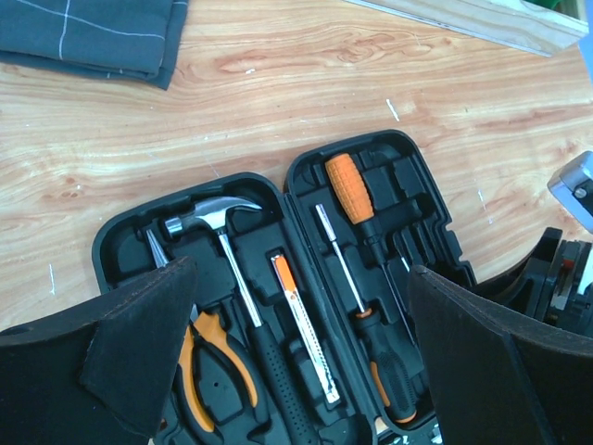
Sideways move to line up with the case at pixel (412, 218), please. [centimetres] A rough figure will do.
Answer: Approximately 11cm right.
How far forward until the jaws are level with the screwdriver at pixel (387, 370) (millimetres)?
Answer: It's 20mm.
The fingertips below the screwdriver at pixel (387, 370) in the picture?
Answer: No.
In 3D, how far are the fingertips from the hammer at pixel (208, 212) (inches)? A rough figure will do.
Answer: 6in, roughly.
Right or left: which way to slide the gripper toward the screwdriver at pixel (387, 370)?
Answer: Going by the photo, right.
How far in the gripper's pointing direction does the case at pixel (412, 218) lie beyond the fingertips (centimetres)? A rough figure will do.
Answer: About 16cm along the axis.
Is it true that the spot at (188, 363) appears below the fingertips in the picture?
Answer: Yes.
